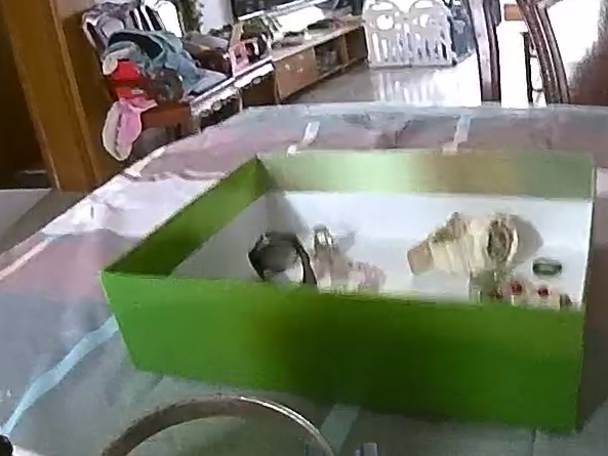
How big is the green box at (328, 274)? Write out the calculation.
True size: about 30.1 cm
Edges: (119, 258), (585, 294)
Size in the image = sqrt((585 - 119)^2 + (294 - 258)^2) = 467 px
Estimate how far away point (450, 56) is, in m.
4.660
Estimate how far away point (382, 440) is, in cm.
31.4
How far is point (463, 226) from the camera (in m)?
0.466
